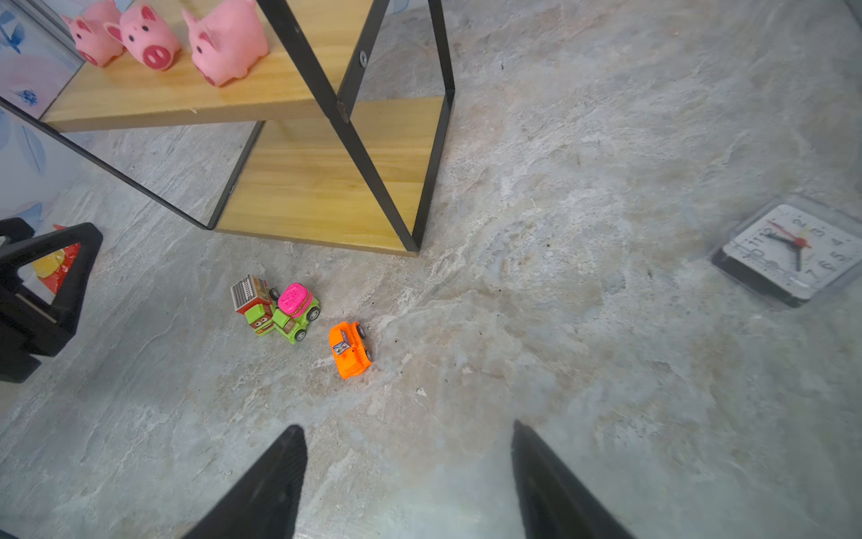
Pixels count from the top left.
Horizontal alignment with the orange car requires moving which way, left or right? Answer: left
How much approach distance remains between the fingertips and the orange car? Measure in cm. Digits only. Answer: 14.3
